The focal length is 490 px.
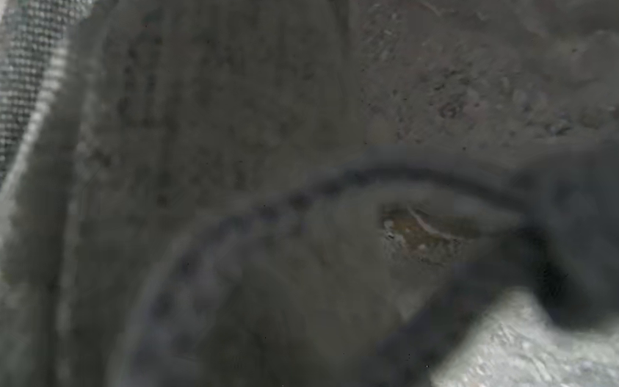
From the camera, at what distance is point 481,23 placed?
0.175m

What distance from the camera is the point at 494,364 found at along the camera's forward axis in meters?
0.193

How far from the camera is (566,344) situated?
17.9 cm

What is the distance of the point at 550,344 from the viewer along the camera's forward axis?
7.17 inches

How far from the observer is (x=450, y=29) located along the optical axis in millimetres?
181

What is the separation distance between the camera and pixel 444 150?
190mm

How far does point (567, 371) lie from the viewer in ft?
0.593

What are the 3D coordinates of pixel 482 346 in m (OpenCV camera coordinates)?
(0.051, 0.044, 0.195)

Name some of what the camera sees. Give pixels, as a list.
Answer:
- dark drawstring (305, 286)

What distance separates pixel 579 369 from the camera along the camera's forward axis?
0.179 metres
